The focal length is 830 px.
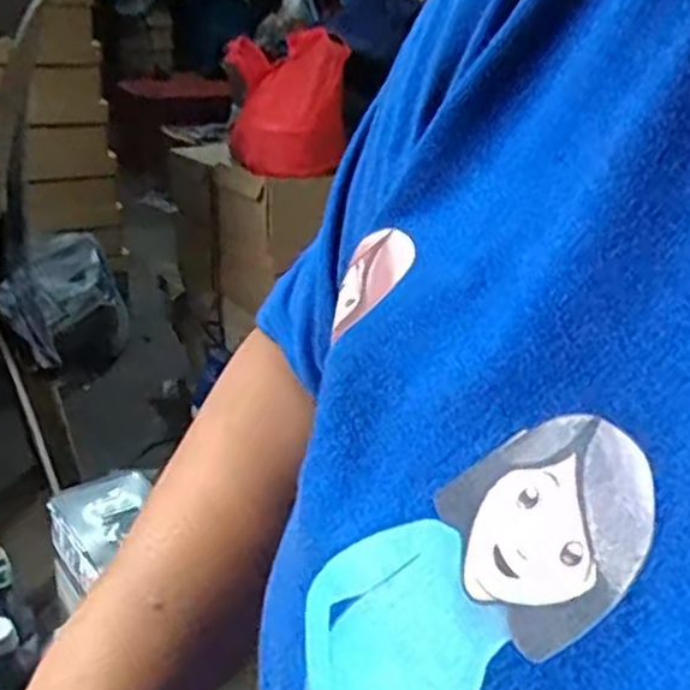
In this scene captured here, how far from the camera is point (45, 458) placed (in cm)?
110.2

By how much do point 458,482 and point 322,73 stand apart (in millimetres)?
1003

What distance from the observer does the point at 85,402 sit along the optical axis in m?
1.560

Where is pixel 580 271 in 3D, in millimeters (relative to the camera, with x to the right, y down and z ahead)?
(52, -16, 183)

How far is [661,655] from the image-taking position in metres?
0.140

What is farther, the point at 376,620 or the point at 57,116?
the point at 57,116

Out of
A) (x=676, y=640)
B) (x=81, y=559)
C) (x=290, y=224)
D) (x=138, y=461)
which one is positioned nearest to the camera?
(x=676, y=640)

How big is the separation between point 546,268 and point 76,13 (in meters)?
1.852

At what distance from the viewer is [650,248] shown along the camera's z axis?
171 mm

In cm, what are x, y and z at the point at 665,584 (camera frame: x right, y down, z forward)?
(5.6, 4.2, 14.6)

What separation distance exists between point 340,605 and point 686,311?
9.3cm

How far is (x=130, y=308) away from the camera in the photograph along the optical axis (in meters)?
1.793

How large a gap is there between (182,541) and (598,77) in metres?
0.212

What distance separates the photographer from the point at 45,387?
1084 mm

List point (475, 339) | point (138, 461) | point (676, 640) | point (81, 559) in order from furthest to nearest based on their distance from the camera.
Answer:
1. point (138, 461)
2. point (81, 559)
3. point (475, 339)
4. point (676, 640)

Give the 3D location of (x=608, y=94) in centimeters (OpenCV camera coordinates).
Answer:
(6.0, -5.7, 18.8)

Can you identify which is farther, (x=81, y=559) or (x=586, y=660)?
(x=81, y=559)

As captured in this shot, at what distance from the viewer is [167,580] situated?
29.5cm

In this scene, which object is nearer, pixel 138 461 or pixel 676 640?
pixel 676 640

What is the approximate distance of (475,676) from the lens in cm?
15.4

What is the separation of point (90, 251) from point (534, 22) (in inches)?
64.73

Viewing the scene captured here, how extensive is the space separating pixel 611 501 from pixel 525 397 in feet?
0.100

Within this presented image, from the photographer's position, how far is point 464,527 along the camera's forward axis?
17.3 cm
